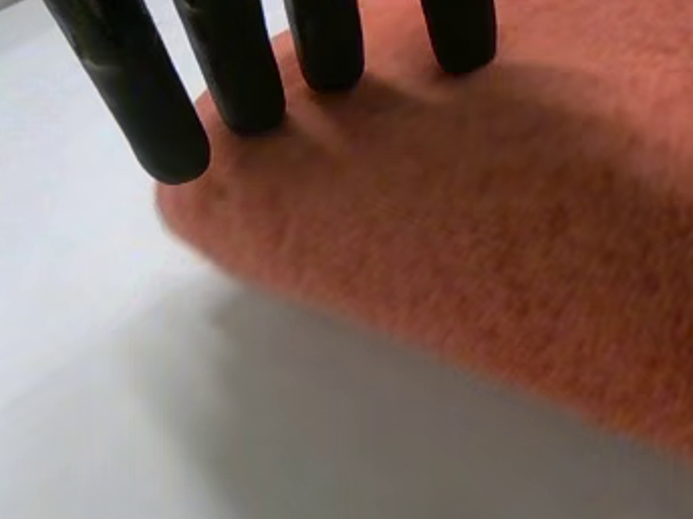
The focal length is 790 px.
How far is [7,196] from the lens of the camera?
1.085 ft

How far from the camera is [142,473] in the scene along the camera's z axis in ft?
0.62

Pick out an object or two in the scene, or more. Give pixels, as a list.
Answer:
- towel (655,238)

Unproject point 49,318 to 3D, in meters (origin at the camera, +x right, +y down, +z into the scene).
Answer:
(-0.088, 0.018, 0.250)

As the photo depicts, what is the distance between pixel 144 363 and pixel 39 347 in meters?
0.04

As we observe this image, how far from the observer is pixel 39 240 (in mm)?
291

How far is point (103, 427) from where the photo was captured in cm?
20.6

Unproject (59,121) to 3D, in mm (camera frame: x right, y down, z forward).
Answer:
(-129, -62, 383)

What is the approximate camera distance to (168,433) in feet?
0.65

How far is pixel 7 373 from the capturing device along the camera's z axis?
0.23m

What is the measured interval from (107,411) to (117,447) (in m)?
0.01

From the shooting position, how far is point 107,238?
0.907 ft

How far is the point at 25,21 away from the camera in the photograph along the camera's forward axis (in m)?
0.61
